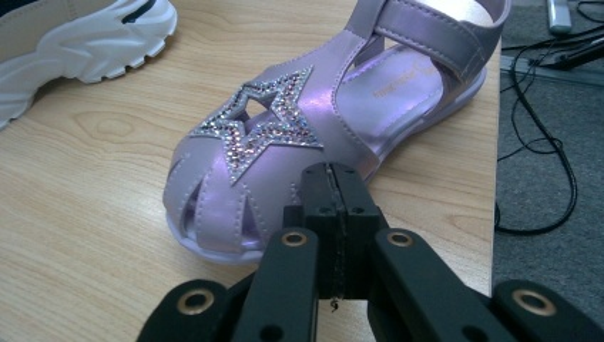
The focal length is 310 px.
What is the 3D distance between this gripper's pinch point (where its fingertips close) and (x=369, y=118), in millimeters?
34

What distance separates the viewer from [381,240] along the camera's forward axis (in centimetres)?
6.9

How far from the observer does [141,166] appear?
16.2 centimetres

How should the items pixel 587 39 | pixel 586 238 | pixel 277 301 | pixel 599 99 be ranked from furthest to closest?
pixel 587 39 > pixel 599 99 > pixel 586 238 > pixel 277 301

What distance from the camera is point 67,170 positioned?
16.5 cm

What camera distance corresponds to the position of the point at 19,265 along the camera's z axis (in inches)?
5.28

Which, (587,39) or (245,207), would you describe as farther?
(587,39)

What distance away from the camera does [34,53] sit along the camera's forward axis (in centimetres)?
18.2

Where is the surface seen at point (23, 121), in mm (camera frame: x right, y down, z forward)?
(-172, -30, 191)

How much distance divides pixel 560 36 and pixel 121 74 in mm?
1542

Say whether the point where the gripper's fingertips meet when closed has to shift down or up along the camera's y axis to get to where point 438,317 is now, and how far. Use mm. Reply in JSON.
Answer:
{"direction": "down", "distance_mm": 16}

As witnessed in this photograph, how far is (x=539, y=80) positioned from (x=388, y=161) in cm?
121.6

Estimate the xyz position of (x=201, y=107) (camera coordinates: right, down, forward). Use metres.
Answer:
(-0.060, -0.038, 0.186)

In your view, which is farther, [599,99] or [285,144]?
[599,99]

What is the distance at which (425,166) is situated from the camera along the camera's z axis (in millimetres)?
150

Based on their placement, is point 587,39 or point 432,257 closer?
point 432,257

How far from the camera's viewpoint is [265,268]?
0.197 ft

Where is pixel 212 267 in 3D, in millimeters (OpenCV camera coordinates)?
(-36, 40, 127)

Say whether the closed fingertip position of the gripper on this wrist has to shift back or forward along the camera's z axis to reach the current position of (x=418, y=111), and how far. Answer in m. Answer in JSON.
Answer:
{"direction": "forward", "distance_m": 0.026}

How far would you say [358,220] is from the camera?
0.243 ft

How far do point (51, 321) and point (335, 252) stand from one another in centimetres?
12.0

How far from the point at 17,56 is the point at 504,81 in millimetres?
1260

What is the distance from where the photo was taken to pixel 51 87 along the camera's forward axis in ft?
0.68

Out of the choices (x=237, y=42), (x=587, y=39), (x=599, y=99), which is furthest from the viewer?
(x=587, y=39)

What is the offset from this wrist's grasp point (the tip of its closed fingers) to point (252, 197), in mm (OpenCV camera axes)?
(-23, 1, -21)

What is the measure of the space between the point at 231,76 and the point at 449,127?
13.5cm

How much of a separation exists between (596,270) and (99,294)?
3.105 feet
